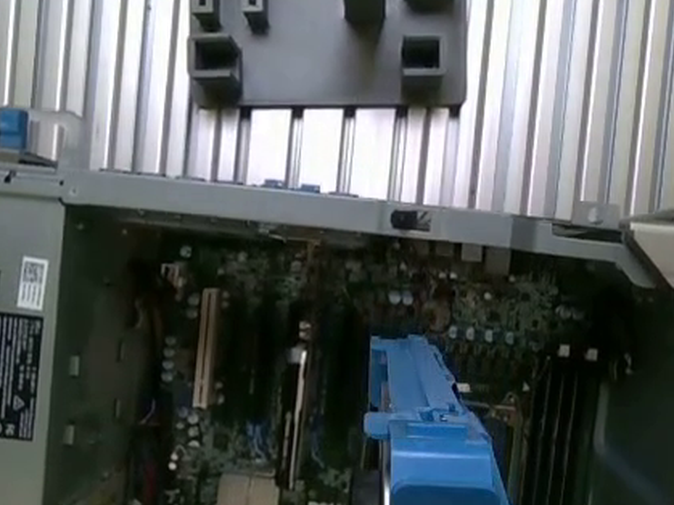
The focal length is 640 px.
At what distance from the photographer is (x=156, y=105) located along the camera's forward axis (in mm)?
496

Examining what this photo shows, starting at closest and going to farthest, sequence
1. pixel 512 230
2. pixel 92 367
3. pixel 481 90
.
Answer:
pixel 512 230 → pixel 92 367 → pixel 481 90

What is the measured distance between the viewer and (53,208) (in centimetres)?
32.8

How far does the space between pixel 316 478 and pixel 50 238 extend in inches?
10.14

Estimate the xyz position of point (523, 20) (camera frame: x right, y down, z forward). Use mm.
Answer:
(142, -176, 489)

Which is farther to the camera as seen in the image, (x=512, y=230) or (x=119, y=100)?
(x=119, y=100)

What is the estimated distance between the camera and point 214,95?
0.49 meters

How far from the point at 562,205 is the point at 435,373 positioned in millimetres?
328

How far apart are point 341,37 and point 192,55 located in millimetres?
111

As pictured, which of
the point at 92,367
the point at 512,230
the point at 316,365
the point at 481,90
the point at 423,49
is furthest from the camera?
the point at 481,90

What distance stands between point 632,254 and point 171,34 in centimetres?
36.8

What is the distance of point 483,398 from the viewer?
46.2cm

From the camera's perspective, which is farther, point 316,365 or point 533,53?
point 533,53

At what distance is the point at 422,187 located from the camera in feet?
1.59

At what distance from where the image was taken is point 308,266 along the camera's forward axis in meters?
0.47

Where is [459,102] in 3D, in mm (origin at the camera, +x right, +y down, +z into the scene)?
(92, -112, 483)

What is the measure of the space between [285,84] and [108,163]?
0.15 m

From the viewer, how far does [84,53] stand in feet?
1.64

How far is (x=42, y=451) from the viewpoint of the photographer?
32.7cm

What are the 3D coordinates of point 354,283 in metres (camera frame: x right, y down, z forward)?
(0.013, 0.023, 0.469)

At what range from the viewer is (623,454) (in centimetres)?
41.3

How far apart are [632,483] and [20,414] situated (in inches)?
14.32

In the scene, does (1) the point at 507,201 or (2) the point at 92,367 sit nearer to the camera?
(2) the point at 92,367
